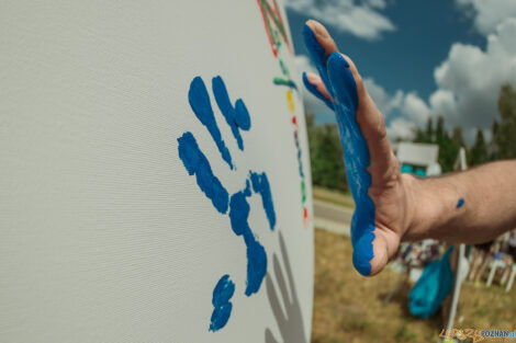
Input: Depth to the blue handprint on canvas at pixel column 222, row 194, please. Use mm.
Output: 245
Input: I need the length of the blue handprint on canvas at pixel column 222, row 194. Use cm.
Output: 18.0
